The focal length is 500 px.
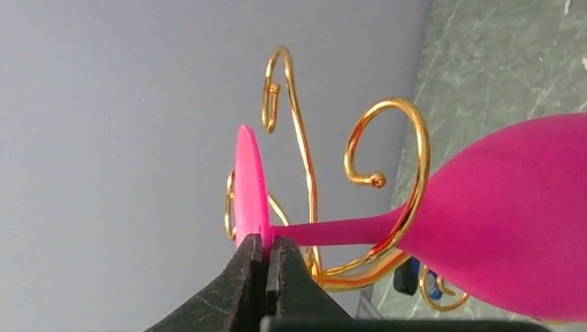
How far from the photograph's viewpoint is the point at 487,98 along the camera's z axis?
0.623m

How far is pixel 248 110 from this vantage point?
76.5cm

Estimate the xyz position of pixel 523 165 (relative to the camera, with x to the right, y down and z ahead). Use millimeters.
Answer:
(77, 0, 167)

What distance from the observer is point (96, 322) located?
2.577 feet

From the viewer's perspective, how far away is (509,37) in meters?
0.596

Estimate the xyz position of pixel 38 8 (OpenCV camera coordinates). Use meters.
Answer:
(-0.335, -0.206, 0.663)

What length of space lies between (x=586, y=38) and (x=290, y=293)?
0.511 m

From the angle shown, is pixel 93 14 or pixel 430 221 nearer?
pixel 430 221

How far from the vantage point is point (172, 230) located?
2.559 ft

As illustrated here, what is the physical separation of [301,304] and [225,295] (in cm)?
1.5

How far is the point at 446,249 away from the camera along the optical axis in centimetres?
17.2

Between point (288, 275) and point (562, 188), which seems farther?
point (562, 188)

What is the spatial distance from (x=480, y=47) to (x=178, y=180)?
0.465m

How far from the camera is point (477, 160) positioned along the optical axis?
0.579 ft

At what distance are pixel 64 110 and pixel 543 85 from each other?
60.8 cm

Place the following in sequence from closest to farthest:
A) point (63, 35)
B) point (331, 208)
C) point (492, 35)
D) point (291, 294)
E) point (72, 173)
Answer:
point (291, 294) → point (492, 35) → point (63, 35) → point (72, 173) → point (331, 208)

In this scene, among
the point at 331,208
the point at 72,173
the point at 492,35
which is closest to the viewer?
the point at 492,35

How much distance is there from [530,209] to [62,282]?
29.62 inches

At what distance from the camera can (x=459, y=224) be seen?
0.169 m

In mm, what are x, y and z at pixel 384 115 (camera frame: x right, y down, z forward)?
(148, -82, 824)

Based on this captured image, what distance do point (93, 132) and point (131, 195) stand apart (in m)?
0.107

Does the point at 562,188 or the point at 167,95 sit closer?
the point at 562,188

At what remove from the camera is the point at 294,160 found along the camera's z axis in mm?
802
